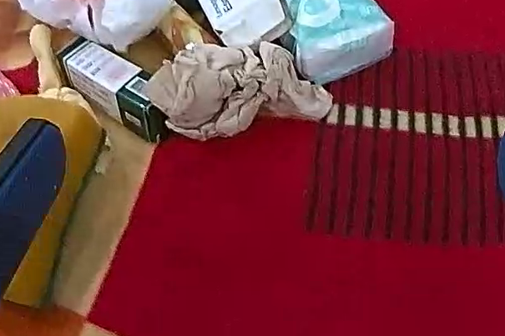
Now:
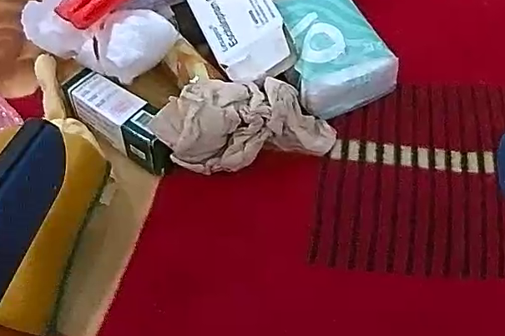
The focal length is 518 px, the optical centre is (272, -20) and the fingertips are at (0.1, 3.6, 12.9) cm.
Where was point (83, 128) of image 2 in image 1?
[78, 97]
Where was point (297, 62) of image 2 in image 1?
[292, 26]
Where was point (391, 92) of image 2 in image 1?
[388, 57]
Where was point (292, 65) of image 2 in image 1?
[287, 29]
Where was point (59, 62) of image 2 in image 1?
[54, 31]
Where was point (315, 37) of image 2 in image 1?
[309, 2]
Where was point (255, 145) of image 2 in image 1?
[250, 110]
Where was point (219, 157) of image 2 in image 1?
[214, 122]
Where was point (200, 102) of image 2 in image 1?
[194, 65]
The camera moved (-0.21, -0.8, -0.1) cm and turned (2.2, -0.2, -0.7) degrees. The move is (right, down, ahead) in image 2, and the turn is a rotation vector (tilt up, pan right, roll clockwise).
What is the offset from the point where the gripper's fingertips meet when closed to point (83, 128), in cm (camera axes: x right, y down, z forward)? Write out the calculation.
In image 1: (78, 97)
Lens distortion: too large to triangulate
Estimated depth ≈ 24.9 cm
Right of the camera ≈ -9.9 cm
Down from the camera ≈ 7.7 cm
From the fingertips = (right, down, depth) - fingertips = (-9.9, 7.7, 24.9) - (0.1, 3.6, 12.9) = (-10.0, 4.1, 12.0) cm
Is that point where the fingertips would close? no
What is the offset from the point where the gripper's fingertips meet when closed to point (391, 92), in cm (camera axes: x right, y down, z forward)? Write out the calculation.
In image 1: (388, 57)
Lens distortion: too large to triangulate
Estimated depth ≈ 27.2 cm
Right of the camera ≈ 6.5 cm
Down from the camera ≈ 6.1 cm
From the fingertips = (right, down, depth) - fingertips = (6.5, 6.1, 27.2) - (0.1, 3.6, 12.9) = (6.4, 2.5, 14.3) cm
Is that point where the fingertips would close? no
